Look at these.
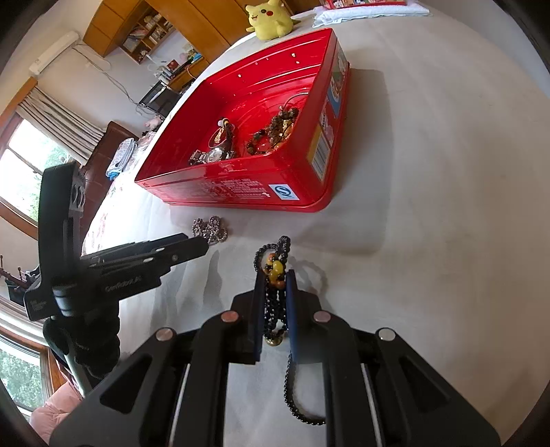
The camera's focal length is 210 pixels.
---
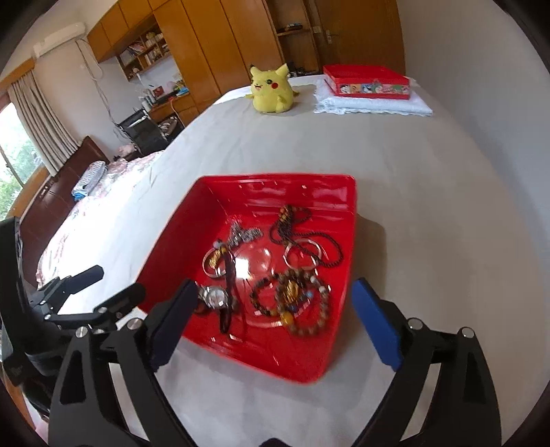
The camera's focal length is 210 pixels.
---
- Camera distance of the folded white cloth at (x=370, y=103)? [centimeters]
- 45.4 centimetres or so.
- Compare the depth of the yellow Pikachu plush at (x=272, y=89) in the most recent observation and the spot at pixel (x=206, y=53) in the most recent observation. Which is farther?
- The spot at pixel (x=206, y=53) in the most recent observation sits farther back.
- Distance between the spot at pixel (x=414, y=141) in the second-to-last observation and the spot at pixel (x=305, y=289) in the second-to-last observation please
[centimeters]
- approx 14.5 centimetres
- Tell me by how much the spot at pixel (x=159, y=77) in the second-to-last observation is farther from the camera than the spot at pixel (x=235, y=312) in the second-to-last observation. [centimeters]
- Something like 206.8 centimetres.
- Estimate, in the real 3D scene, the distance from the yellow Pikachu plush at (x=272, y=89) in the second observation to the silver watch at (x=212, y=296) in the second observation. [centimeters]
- Somewhere around 53.9 centimetres.
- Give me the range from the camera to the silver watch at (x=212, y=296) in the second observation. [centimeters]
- That's 24.6 centimetres.
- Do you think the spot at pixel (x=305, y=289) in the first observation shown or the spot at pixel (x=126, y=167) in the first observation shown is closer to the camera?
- the spot at pixel (x=305, y=289) in the first observation shown
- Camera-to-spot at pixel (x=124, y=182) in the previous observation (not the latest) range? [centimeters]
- Around 170.2 centimetres.
